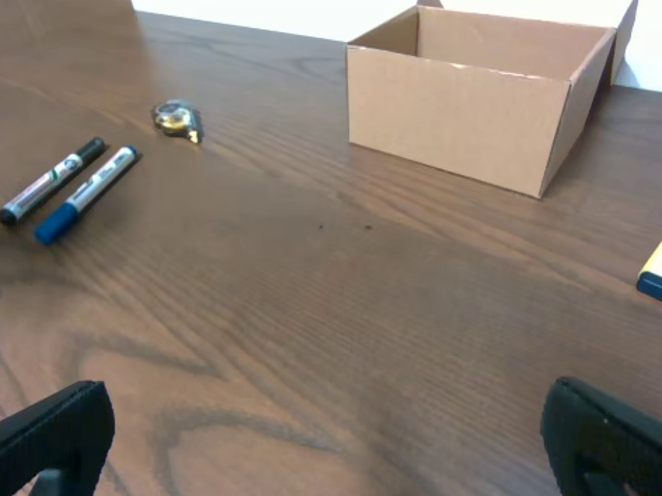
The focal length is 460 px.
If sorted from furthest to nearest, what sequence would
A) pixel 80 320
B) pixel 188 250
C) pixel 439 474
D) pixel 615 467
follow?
pixel 188 250, pixel 80 320, pixel 439 474, pixel 615 467

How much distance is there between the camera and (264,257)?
34.7cm

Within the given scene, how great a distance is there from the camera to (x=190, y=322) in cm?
30.3

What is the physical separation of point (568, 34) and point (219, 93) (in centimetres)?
39.7

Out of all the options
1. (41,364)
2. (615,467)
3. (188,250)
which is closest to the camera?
(615,467)

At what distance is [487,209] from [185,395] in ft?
0.869

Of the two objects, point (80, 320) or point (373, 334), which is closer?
point (373, 334)

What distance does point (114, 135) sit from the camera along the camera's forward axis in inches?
20.23

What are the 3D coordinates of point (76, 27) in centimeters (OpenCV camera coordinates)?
(-49.3, -42.8, 86.6)

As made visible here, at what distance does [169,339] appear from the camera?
11.59 inches

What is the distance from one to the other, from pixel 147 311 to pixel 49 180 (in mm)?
209

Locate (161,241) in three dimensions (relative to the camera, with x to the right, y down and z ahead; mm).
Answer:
(-137, -5, 368)

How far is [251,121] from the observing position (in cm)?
51.4

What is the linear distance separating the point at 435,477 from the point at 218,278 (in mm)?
196

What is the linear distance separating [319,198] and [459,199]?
11.9cm

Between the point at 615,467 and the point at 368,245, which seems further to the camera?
the point at 368,245

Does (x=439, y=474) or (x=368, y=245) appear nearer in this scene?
(x=439, y=474)

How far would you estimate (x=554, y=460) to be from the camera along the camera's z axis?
9.1cm

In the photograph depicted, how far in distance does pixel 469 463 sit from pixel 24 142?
563mm

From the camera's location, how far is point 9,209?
0.392m

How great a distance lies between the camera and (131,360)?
28.4cm

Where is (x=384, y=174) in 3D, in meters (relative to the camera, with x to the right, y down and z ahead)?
(0.049, -0.067, 0.417)

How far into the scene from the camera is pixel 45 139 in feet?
1.706
